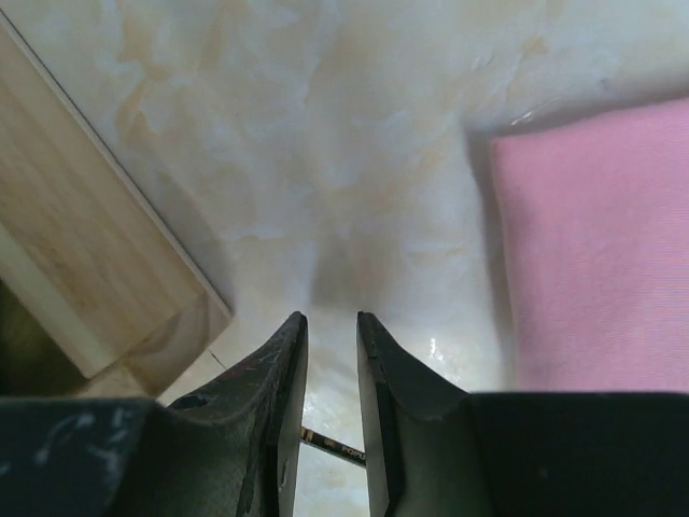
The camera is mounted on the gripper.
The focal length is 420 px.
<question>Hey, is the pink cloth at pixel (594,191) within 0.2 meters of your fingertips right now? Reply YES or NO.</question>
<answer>YES</answer>
